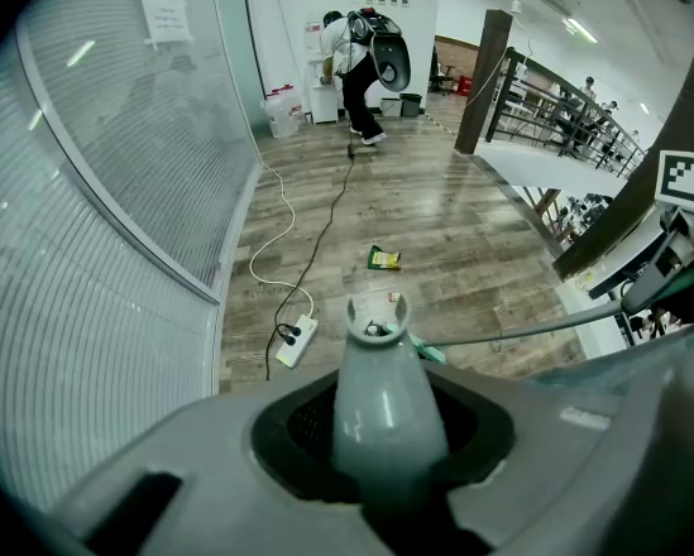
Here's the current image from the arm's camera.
- how far is it the spot at [301, 172] to the spot at [425, 321]
Measure in m.
= 1.34
- Which one is more in the foreground, the spot at [534, 205] or the spot at [278, 370]?
= spot at [278, 370]
- Estimate depth: the spot at [320, 128]. Measure in m.
= 1.81
- Estimate depth: the spot at [475, 164]. Measure in m.
= 1.25
- Looking at this photo, what's the depth of the spot at [379, 132] in m?
= 1.36
- the depth at the spot at [425, 321] in m?
= 0.71
